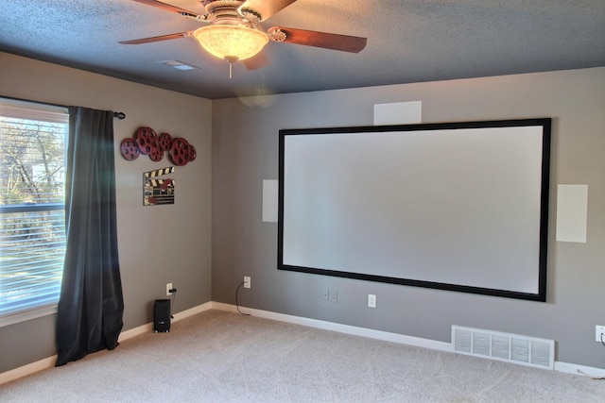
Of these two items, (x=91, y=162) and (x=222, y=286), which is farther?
(x=222, y=286)

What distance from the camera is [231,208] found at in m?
4.87

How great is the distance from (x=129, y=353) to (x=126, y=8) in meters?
2.78

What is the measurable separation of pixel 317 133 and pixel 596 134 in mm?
2360

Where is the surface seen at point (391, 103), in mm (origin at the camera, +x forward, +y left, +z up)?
(3973, -832, 916)

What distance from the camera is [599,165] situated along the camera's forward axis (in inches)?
128

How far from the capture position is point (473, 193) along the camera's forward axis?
12.0 feet

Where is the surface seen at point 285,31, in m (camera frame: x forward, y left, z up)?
(1.86, 0.08, 0.74)

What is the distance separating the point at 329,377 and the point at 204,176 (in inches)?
105

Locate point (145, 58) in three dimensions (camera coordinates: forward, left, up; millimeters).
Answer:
(3180, 1174, 1072)

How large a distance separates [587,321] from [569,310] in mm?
138

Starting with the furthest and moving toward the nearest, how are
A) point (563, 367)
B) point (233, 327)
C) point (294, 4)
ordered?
point (233, 327), point (563, 367), point (294, 4)

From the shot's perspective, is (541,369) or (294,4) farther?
(541,369)

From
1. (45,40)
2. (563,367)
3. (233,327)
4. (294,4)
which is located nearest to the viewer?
(294,4)

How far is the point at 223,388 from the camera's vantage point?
3.08 m

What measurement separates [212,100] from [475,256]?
3.26 metres

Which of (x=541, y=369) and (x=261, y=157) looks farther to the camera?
(x=261, y=157)

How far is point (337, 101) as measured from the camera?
13.8ft

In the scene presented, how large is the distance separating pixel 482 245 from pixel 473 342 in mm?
845

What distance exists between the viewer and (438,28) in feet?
8.05

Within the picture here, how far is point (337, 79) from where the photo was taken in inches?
149

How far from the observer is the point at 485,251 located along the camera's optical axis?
11.9 ft

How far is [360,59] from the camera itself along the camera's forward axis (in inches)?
124
